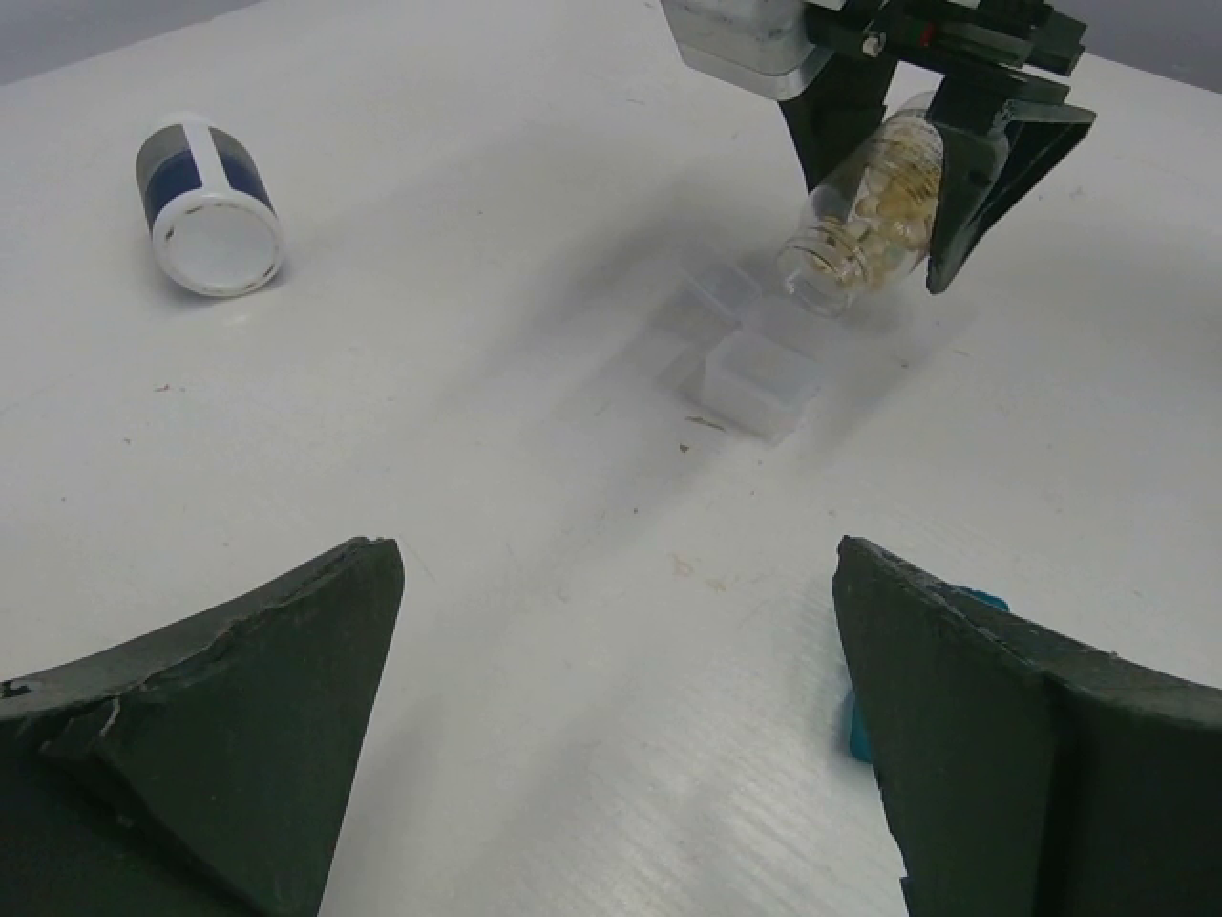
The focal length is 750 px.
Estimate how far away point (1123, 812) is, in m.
0.063
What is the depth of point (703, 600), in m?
0.250
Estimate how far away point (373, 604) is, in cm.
13.6
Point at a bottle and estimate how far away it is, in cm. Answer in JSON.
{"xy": [867, 220], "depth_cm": 28.3}
